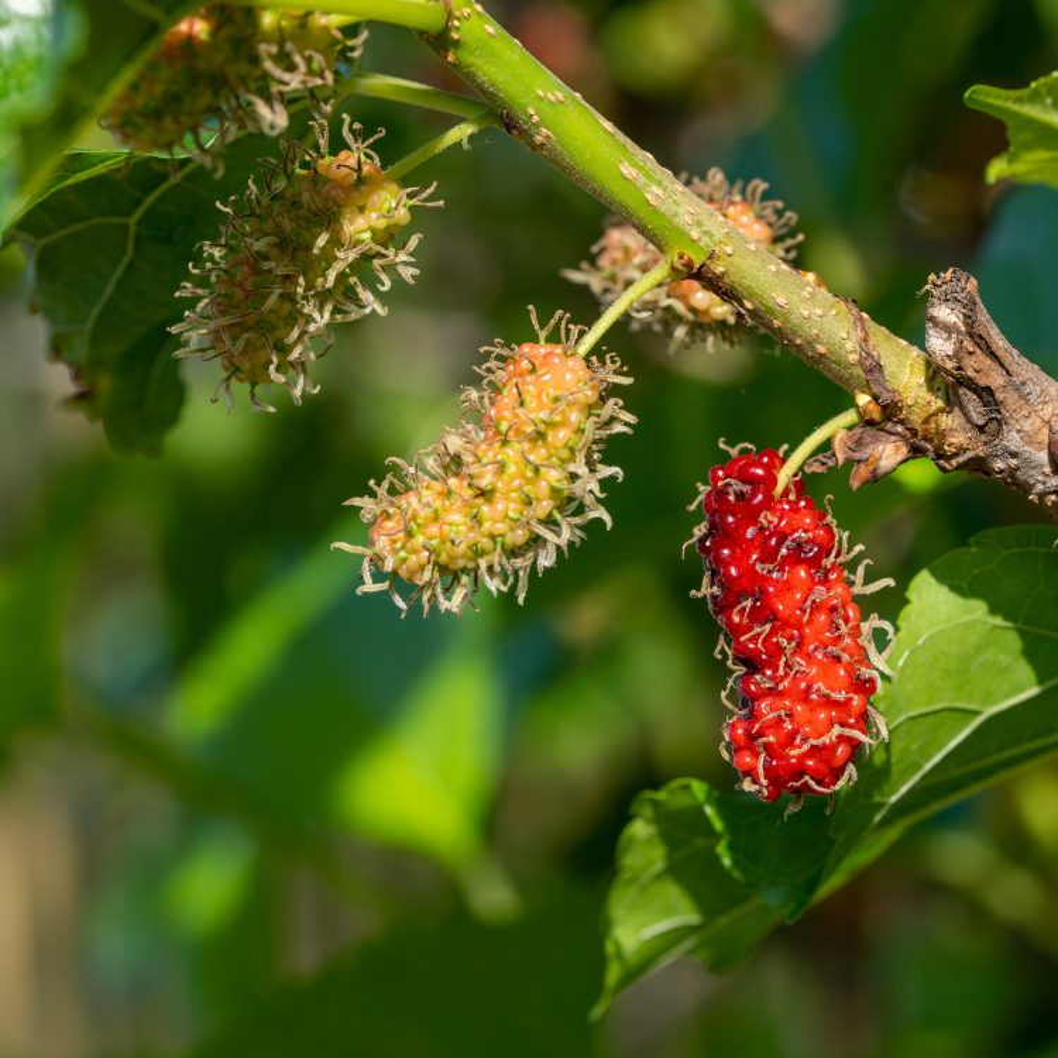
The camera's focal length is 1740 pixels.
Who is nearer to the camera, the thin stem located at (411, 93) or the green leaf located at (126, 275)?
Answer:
The thin stem
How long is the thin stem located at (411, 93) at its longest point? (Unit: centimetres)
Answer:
Approx. 1.0 centimetres
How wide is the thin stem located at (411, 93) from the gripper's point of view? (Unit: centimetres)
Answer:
Approx. 0.2 centimetres
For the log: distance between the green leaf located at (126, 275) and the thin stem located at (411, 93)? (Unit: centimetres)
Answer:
Approx. 3.5 centimetres
